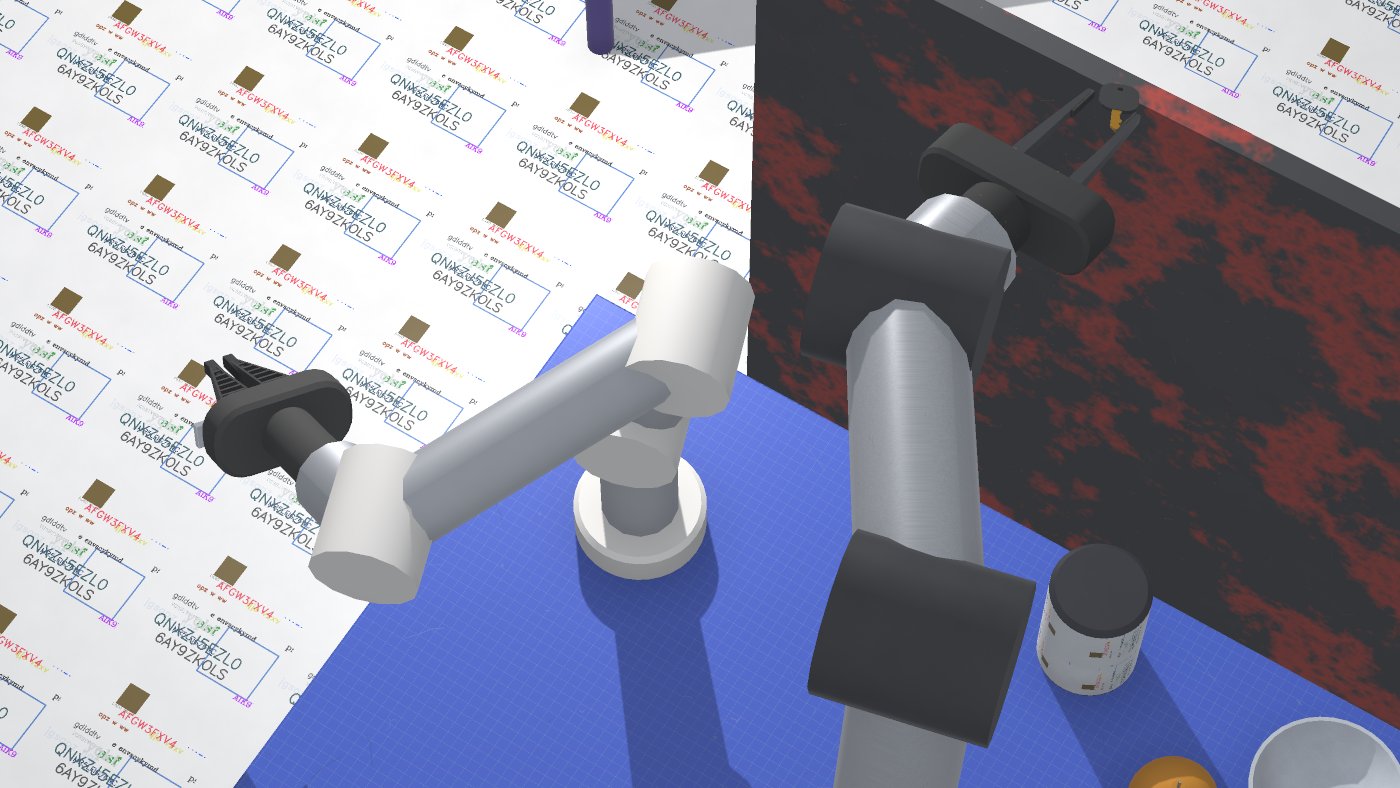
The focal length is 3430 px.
[INFO] farther target (the can at (x=1094, y=619), pixel (x=144, y=775)): Pixel (x=144, y=775)
[INFO] pixel (x=923, y=742) z distance from camera: 2.0 m
[INFO] viewer distance to the key at (x=1118, y=101): 2.3 m
[INFO] more remote of pixel (x=174, y=338) and pixel (x=1126, y=619): Pixel (x=174, y=338)
[INFO] distance from camera to pixel (x=908, y=582): 2.0 m
[INFO] pixel (x=824, y=582) depth estimate: 2.6 m
[INFO] true distance the can at (x=1094, y=619) to the key at (x=1118, y=101): 0.4 m
[INFO] pixel (x=1362, y=761) depth estimate: 2.5 m
